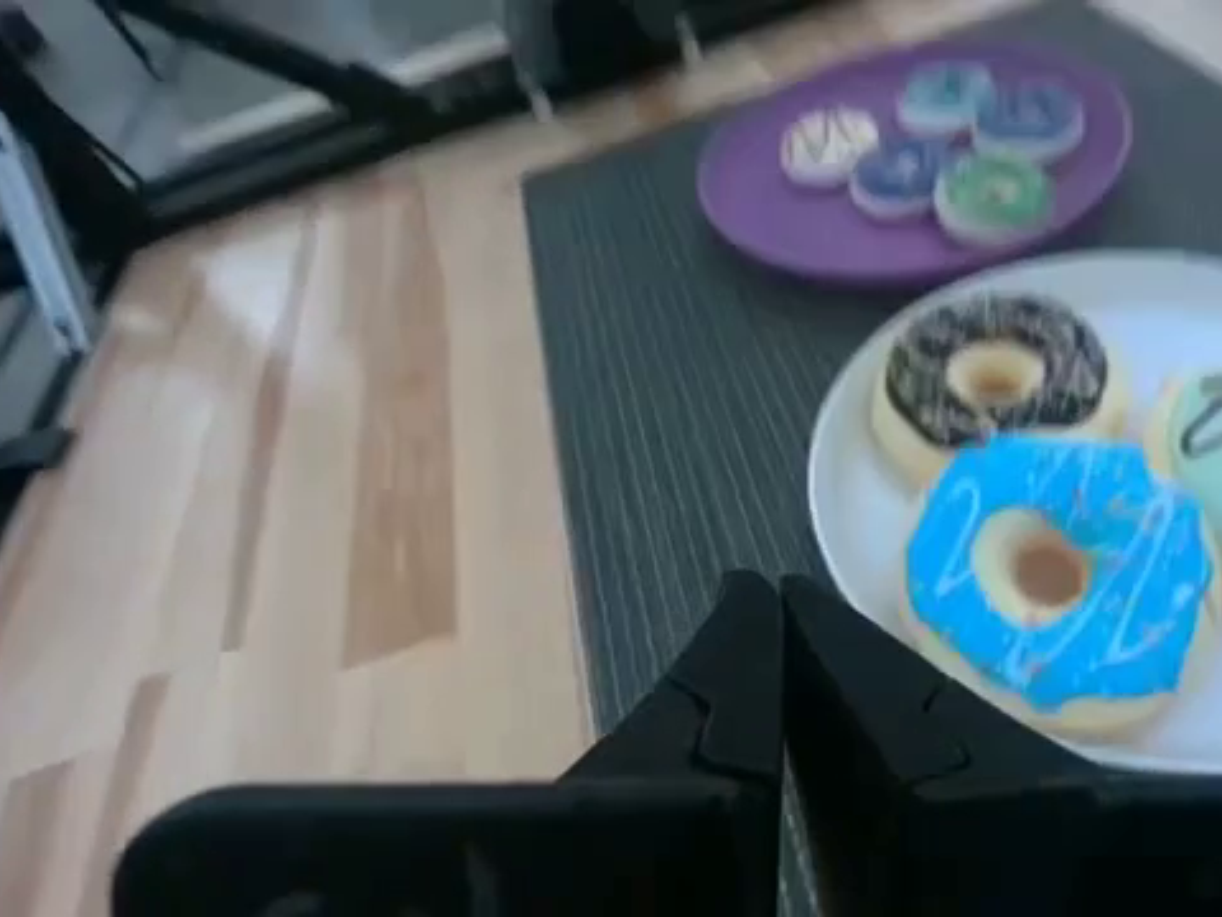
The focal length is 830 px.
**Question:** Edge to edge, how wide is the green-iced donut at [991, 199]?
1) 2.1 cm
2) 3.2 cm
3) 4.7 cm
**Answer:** 3) 4.7 cm

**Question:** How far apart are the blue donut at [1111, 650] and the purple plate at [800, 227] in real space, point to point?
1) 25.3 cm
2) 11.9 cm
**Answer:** 1) 25.3 cm

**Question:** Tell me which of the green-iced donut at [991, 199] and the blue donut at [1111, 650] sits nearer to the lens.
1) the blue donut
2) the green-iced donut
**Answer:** 1) the blue donut

